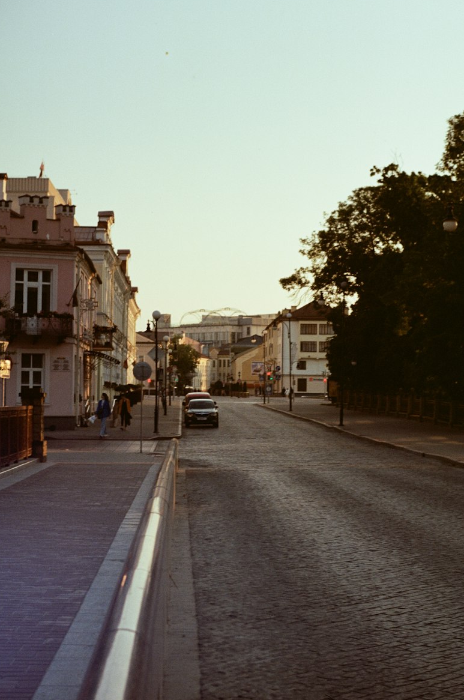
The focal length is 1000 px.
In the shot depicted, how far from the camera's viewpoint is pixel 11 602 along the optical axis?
293 inches

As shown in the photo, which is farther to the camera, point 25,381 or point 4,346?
point 25,381

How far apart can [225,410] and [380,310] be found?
15.0m

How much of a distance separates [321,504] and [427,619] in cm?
833

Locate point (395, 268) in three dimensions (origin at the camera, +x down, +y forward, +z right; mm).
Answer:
(-4805, 58707, 9584)

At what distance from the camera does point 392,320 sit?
58.0 m

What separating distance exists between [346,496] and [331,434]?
2475 centimetres

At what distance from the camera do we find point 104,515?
1289 centimetres

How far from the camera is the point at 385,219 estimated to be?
57.1 meters

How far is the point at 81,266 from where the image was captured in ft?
151

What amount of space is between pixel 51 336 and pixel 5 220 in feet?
18.0

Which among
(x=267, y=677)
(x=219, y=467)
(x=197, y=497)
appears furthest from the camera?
(x=219, y=467)

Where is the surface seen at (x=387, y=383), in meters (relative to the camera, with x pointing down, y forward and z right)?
(2.14, 62.83, 9.80)

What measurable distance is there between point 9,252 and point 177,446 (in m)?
15.9

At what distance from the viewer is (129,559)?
4.39m

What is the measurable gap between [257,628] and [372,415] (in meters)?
54.1

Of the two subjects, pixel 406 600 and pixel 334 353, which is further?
pixel 334 353

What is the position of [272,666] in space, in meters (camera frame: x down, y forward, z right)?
(1.93, 6.04, 0.25)

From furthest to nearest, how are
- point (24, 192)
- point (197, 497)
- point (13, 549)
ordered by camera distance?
point (24, 192)
point (197, 497)
point (13, 549)

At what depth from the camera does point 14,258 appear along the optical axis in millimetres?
43577

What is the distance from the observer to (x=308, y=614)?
24.9 feet

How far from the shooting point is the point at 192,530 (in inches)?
509

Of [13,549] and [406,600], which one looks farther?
[13,549]
